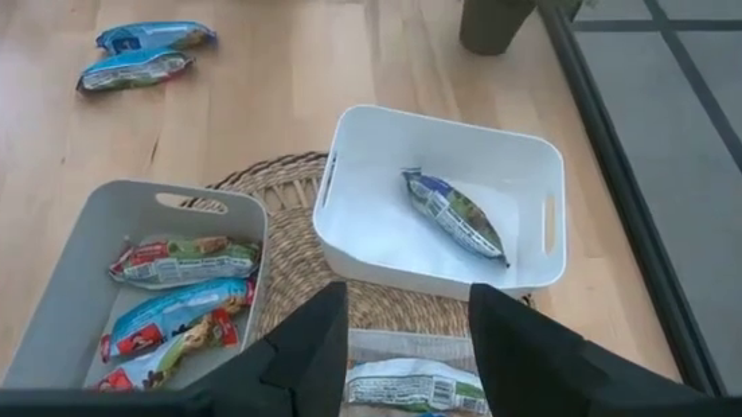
Input: how much further forward from fingertips to the green-and-silver granola bar located at <455, 214>
No need to be exact.
Output: Approximately 299 mm.
Input: In this wrist-cam shot, is the green-and-silver granola bar located at <455, 214> on the left or the right side of the fingers?
Output: Should be right.
